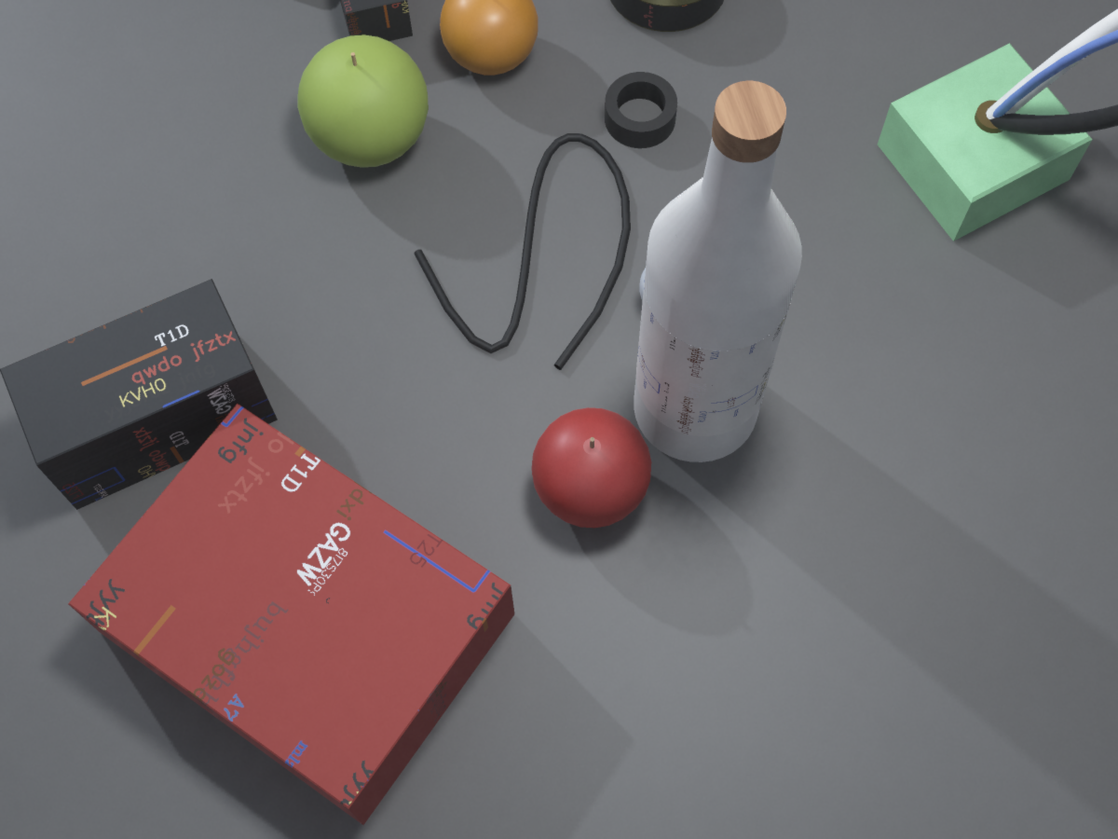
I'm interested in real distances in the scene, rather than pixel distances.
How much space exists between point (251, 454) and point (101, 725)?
0.173 m

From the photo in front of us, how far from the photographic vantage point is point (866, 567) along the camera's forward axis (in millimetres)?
842

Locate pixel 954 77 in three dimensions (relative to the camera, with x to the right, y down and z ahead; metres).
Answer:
(0.251, -0.217, 0.920)

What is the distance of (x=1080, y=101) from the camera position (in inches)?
38.26

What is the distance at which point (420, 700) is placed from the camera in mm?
755

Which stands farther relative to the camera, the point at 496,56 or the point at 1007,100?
the point at 496,56

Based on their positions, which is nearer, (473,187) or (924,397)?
(924,397)

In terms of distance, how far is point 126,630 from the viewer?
0.771m

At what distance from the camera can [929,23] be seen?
99.9 centimetres

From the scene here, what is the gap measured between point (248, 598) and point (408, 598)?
86mm

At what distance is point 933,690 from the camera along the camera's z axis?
0.813 metres

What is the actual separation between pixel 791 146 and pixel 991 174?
5.31 inches

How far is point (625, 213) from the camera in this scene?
36.76 inches

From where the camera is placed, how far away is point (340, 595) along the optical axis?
778mm

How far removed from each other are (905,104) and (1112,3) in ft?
0.690

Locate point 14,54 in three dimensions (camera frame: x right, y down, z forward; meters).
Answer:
(-0.374, -0.251, 0.996)

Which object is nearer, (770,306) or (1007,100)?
(770,306)
